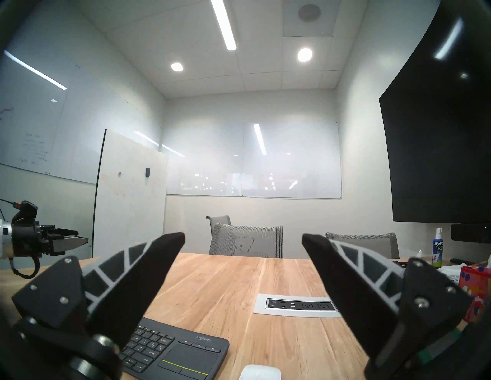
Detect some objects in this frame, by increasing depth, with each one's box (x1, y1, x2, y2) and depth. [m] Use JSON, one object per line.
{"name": "black keyboard", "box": [119, 318, 229, 380], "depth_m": 0.253}
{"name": "gray mesh chair", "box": [325, 232, 400, 259], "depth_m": 1.027}
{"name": "gray mesh chair", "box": [209, 223, 283, 258], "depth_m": 1.200}
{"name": "gray mesh chair", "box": [206, 215, 231, 237], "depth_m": 2.217}
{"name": "white mobile whiteboard", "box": [92, 129, 168, 260], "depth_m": 2.275}
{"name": "wall-mounted whiteboard", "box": [162, 120, 341, 199], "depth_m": 2.875}

